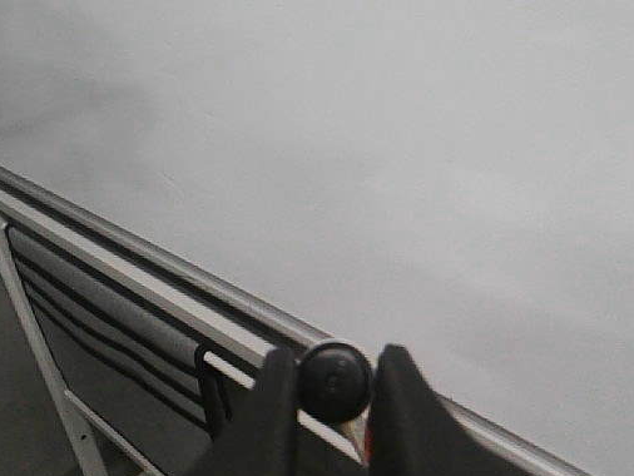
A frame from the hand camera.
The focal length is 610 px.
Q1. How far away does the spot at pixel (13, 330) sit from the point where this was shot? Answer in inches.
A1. 40.6 in

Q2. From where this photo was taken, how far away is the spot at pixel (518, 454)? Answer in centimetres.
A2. 34.3 cm

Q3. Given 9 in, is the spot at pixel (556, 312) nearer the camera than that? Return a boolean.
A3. False

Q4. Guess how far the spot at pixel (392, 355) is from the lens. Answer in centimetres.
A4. 10.8 cm

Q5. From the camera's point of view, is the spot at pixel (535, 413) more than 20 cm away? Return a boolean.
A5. True

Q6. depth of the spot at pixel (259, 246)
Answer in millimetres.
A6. 427 mm

